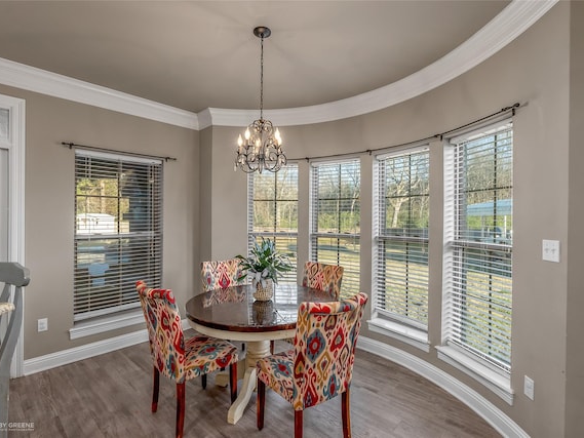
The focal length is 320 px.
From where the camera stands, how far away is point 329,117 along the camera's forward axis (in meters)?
3.77

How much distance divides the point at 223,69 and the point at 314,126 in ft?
4.46

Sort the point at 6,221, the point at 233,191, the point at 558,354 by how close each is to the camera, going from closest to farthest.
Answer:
the point at 558,354
the point at 6,221
the point at 233,191

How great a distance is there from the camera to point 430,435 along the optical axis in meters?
2.14

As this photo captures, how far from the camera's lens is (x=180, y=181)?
4.04 metres

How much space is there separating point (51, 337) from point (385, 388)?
317cm

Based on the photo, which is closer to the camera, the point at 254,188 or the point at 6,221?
the point at 6,221

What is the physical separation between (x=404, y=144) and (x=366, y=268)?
53.7 inches

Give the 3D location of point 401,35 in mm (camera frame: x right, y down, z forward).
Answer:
(808, -1354, 2359)

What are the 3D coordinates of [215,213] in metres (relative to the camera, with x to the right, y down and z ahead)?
(-0.98, -0.07, 4.03)

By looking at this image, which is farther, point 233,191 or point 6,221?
point 233,191

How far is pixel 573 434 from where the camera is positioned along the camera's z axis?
172cm

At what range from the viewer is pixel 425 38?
2.39m

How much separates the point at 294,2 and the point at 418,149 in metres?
1.76

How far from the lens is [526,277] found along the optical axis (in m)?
2.04

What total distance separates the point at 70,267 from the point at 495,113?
3990 mm

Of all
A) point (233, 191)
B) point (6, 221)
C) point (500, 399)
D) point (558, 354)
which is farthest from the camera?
point (233, 191)

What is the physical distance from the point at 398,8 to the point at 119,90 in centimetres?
286

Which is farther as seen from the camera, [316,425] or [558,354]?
[316,425]

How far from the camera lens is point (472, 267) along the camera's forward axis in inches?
103

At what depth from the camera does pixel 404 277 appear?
10.7 ft

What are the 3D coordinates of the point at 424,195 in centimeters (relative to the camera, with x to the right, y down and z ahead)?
(127, -23, 307)

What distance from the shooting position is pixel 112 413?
91.4 inches
